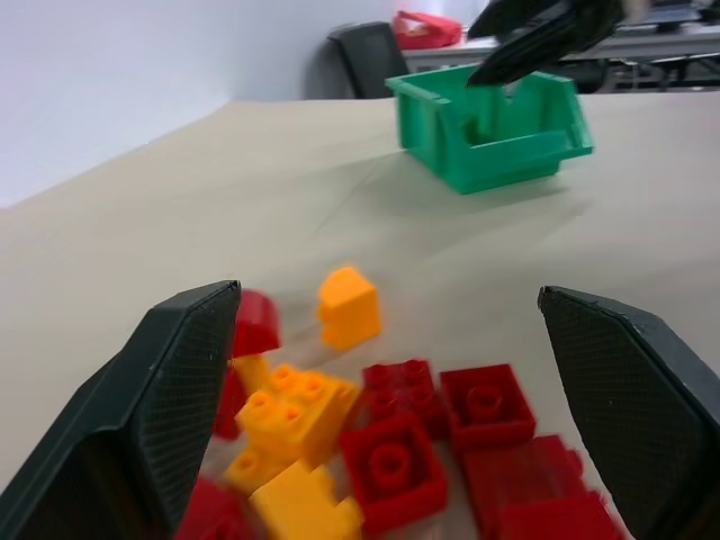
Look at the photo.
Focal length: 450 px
<question>whether the surface at <545, 53> is farther from the viewer than the surface at <530, 484>
(a) No
(b) Yes</question>
<answer>(b)</answer>
<question>What's the z-distance of the surface at <538, 201> from the camera?
(a) 32.0 in
(b) 7.0 in
(c) 15.0 in
(d) 3.3 in</question>
<answer>(c)</answer>
<question>What's the camera's distance to the surface at <154, 378>?
(a) 2.4 in
(b) 4.0 in</question>
<answer>(a)</answer>
<question>Which is nearer in depth, the surface at <522, 496> or the surface at <101, 168>?
(a) the surface at <101, 168>
(b) the surface at <522, 496></question>
<answer>(b)</answer>
